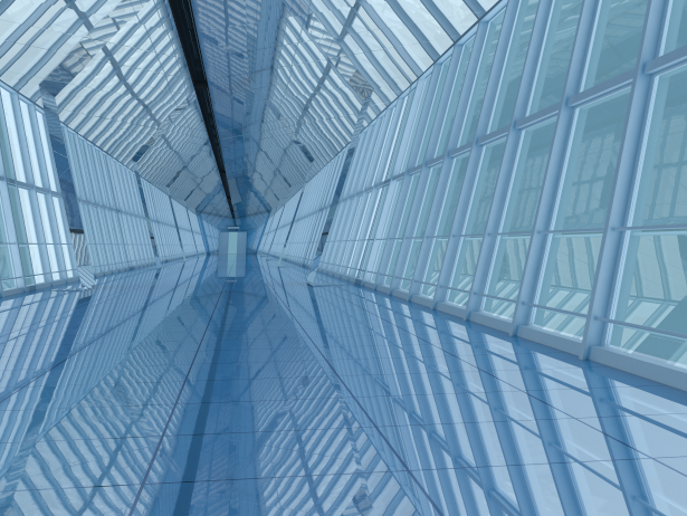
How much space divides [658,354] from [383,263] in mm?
13450

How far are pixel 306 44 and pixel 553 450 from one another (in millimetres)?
11295

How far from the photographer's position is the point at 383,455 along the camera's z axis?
14.8 feet

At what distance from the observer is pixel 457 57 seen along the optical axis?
699 inches

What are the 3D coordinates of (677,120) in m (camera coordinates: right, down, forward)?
(11.15, -4.28, 31.50)

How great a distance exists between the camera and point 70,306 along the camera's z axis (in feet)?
51.4

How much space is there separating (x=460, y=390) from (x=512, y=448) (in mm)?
1719

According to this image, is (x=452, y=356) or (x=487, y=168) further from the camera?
(x=487, y=168)

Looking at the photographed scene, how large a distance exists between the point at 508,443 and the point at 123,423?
1.98 meters

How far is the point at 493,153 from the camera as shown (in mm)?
26948

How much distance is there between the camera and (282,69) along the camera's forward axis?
1697 cm

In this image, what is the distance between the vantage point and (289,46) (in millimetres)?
14863

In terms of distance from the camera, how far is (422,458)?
4.42 meters

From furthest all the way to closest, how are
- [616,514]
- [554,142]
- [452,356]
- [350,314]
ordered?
[350,314]
[554,142]
[452,356]
[616,514]

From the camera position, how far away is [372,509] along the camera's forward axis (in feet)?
12.0

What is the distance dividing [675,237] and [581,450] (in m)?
27.4

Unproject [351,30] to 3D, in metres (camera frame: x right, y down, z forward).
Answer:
(0.09, -3.37, 14.54)

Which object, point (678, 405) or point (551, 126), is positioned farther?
point (551, 126)

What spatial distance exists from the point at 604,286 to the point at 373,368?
189cm

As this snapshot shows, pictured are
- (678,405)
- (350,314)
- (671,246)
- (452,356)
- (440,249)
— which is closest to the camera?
(678,405)

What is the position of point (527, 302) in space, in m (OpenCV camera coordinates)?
(1.78, 0.41, 9.73)

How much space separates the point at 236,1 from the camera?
445 inches

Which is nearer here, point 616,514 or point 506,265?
point 616,514
